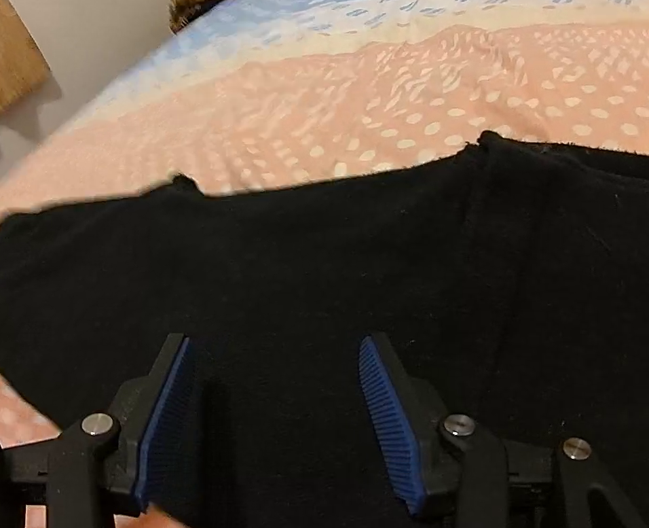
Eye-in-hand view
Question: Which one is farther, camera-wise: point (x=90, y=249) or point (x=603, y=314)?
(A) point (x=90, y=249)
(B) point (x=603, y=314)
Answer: A

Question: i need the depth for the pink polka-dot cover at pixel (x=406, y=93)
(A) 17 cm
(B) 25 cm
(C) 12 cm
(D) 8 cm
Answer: B

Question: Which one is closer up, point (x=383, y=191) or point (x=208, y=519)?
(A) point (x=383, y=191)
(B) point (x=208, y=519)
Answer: B

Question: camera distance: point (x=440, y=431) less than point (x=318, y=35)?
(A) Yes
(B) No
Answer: A

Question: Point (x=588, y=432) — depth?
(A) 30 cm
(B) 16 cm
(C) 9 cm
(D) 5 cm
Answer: C

